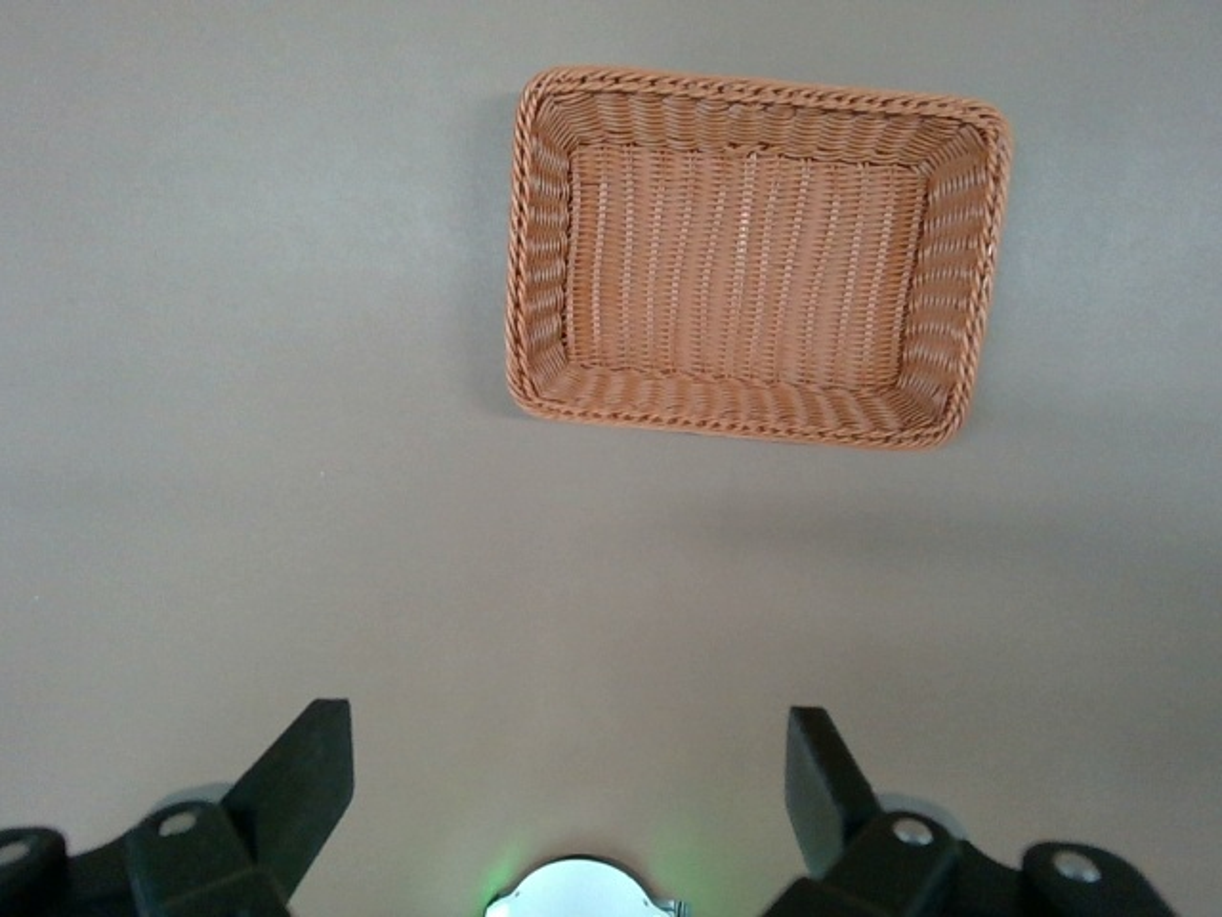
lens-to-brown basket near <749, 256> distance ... 23.0 inches
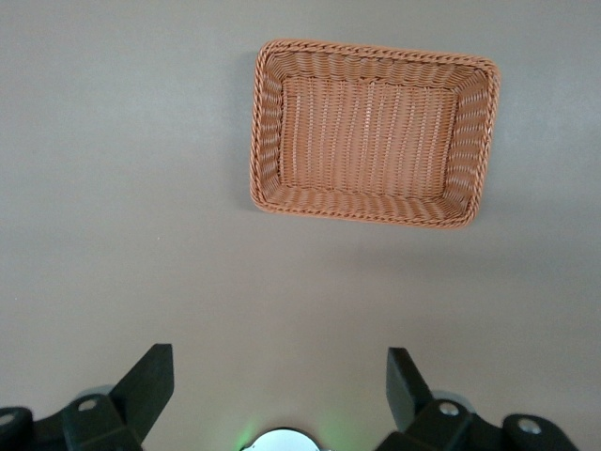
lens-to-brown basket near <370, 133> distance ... 22.9 inches
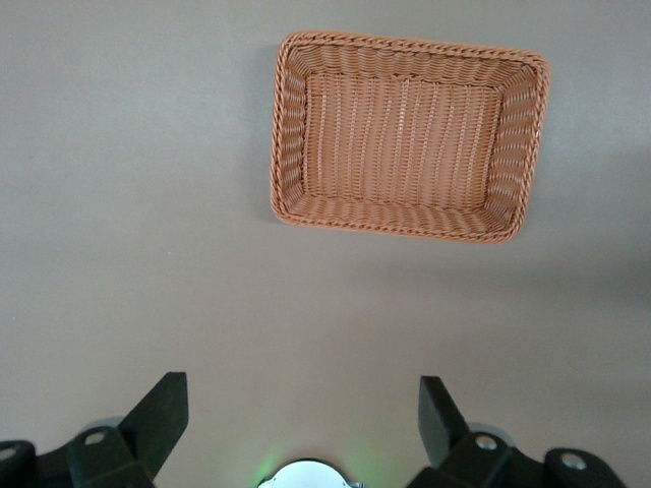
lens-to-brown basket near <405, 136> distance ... 22.3 inches
